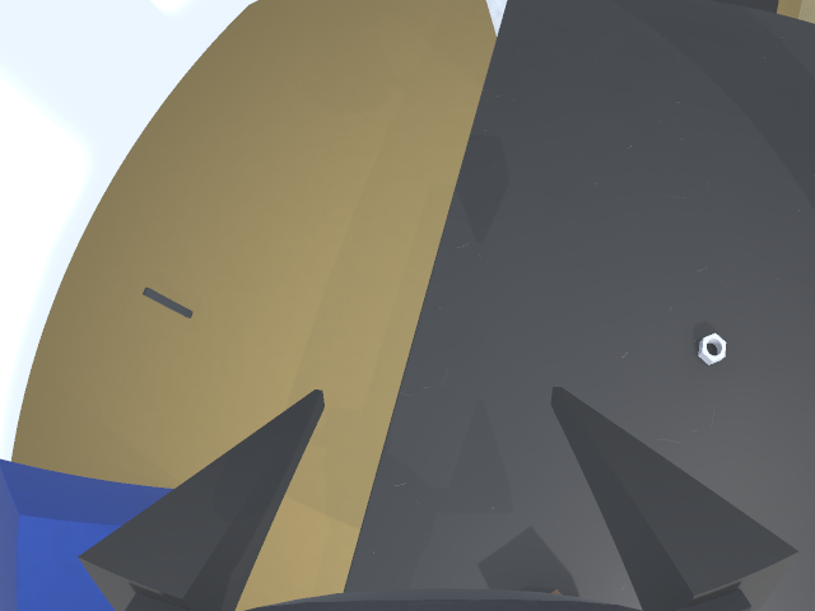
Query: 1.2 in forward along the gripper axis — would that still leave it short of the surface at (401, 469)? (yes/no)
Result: Yes
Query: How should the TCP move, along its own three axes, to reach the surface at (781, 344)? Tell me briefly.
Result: Move the gripper 8.8 in to the right, 0.0 in up and 1.8 in forward.
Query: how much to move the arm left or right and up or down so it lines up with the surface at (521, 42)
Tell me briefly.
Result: Needs 3.8 in to the right and 10.5 in up to point at the surface at (521, 42).
